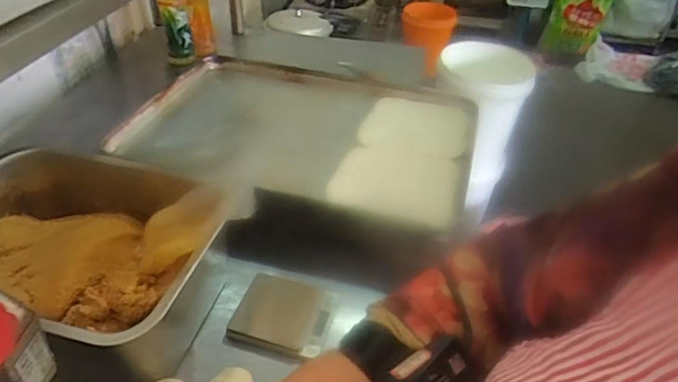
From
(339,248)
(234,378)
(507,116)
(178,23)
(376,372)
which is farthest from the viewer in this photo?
(507,116)

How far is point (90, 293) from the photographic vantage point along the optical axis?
0.523 m

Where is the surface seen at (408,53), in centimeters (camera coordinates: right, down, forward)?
(20.7, -40.7, 145.5)

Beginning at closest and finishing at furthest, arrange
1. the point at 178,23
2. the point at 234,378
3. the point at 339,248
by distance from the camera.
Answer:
the point at 234,378 < the point at 339,248 < the point at 178,23

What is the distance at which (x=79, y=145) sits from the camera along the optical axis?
3.287 feet

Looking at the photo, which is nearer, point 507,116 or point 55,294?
point 55,294

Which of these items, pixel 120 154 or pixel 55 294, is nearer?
pixel 55 294

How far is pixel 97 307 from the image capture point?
51.5cm

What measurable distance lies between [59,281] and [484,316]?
1.530 ft

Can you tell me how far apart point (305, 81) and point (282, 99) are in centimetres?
7.5

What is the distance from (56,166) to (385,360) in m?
0.597

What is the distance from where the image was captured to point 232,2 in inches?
56.11

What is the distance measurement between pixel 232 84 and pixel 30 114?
16.17 inches

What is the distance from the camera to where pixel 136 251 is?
22.99 inches

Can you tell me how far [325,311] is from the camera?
65.7 centimetres

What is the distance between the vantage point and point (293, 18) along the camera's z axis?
2.027 meters

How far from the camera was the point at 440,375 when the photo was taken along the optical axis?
31.6 cm

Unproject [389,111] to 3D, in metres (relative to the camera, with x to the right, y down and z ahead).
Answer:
(0.098, -0.154, 0.949)

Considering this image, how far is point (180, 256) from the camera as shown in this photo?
1.830 feet

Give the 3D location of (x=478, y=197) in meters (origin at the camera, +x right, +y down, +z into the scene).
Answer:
(0.523, 0.024, 1.842)

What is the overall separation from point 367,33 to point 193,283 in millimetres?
2167

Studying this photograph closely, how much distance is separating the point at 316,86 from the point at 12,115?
0.605 m

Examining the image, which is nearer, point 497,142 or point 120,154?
point 120,154
